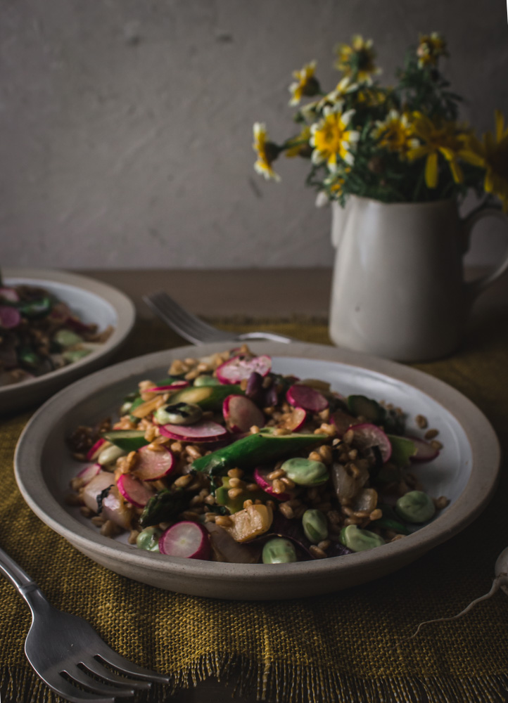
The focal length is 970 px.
(1) Quick one: depth of the fava bean located at 305,471 in centimetres? Number only.
Solution: 46.1
(2) Give me the depth of the red radish slice located at 195,431. [centimetres] Number only.
Solution: 49.5
(3) How far from the camera would you say the silver fork located at 198,325 is in centimetres? Number only.
Solution: 73.5
